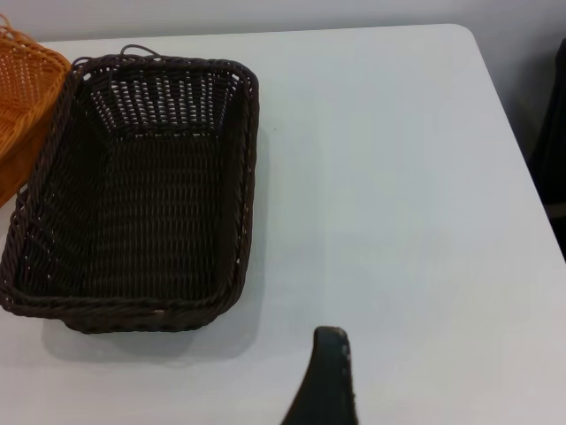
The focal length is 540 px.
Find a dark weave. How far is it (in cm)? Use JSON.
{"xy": [130, 230], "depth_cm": 53.7}
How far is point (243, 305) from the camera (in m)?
0.498
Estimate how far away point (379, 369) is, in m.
0.464
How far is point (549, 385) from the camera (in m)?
0.121
